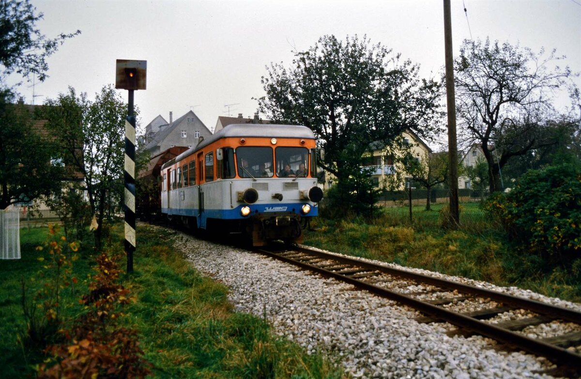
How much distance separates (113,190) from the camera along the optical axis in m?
11.3

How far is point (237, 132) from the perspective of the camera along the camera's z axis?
38.1 feet

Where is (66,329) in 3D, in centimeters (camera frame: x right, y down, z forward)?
(-182, 114, 377)

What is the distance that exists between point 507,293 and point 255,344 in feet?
11.7

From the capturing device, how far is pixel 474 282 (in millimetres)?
7207

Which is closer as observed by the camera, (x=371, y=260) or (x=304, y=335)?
(x=304, y=335)

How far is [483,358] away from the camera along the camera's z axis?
3.89 metres

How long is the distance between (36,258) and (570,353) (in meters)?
10.1

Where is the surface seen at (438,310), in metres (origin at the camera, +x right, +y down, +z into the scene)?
(1.67, 1.37, 5.22)

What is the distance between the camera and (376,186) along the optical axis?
619 inches

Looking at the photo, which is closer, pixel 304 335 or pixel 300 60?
pixel 304 335

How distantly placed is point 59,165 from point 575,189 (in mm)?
10995

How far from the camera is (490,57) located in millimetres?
21656

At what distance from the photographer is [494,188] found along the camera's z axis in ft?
68.1

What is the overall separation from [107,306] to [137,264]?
5.89 meters

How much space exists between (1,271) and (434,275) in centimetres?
763

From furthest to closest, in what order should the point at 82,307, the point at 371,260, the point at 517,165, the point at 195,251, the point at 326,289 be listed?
the point at 517,165 > the point at 195,251 > the point at 371,260 > the point at 326,289 > the point at 82,307

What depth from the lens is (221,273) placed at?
9.11m

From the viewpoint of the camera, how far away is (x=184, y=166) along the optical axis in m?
16.3

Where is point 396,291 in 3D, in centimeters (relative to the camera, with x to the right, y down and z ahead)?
(152, 147, 666)

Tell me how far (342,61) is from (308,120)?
276 centimetres

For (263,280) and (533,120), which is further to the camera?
(533,120)

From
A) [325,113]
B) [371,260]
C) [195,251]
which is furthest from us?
[325,113]
